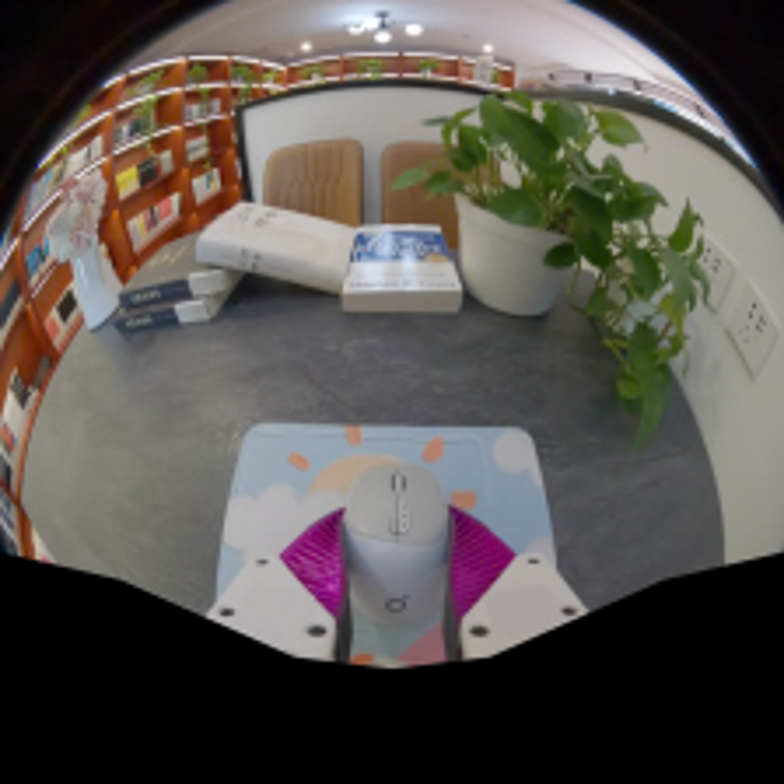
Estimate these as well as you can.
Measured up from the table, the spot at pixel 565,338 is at 0 cm.
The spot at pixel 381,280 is 3 cm above the table.
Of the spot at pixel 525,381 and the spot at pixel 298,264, the spot at pixel 298,264 is higher.
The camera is 22 cm above the table.
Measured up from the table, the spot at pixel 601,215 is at 17 cm.
